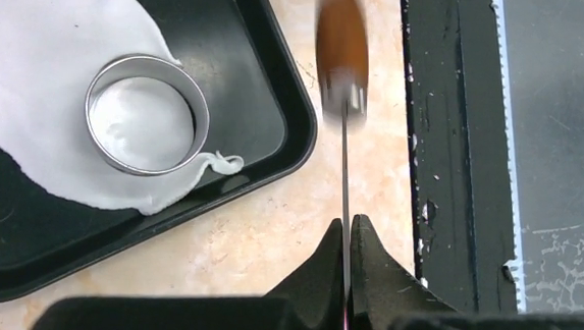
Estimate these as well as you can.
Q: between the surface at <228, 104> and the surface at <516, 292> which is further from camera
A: the surface at <516, 292>
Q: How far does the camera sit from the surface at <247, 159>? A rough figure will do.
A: 33 cm
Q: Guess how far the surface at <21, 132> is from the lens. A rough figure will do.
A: 28 cm
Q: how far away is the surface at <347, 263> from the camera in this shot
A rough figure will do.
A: 11 cm
